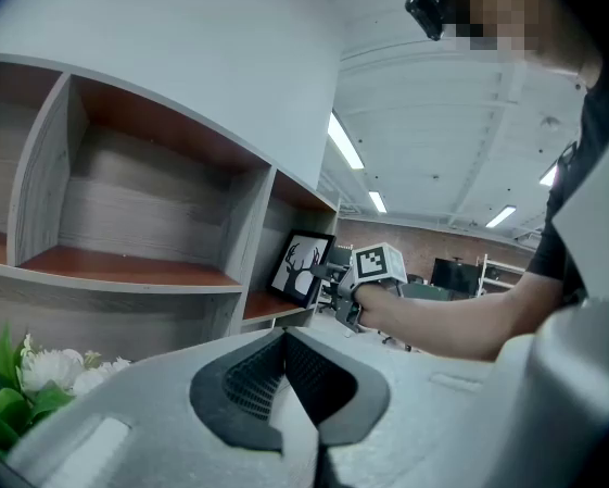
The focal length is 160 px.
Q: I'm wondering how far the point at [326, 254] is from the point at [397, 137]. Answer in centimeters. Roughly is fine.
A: The point at [397, 137] and the point at [326, 254] sit about 247 centimetres from each other.
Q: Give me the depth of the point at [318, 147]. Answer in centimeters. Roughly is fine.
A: The point at [318, 147] sits 58 centimetres from the camera.
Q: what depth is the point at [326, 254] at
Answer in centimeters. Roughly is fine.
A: From where the picture was taken, the point at [326, 254] is about 42 centimetres away.
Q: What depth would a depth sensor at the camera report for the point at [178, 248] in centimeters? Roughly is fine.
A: From the lens, the point at [178, 248] is about 26 centimetres away.
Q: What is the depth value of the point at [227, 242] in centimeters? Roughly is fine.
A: In this image, the depth of the point at [227, 242] is roughly 29 centimetres.
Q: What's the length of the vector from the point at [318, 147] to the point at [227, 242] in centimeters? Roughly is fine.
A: A straight line from the point at [318, 147] to the point at [227, 242] would be 51 centimetres long.
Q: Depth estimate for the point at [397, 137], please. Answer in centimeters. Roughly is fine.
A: The distance between the lens and the point at [397, 137] is 192 centimetres.
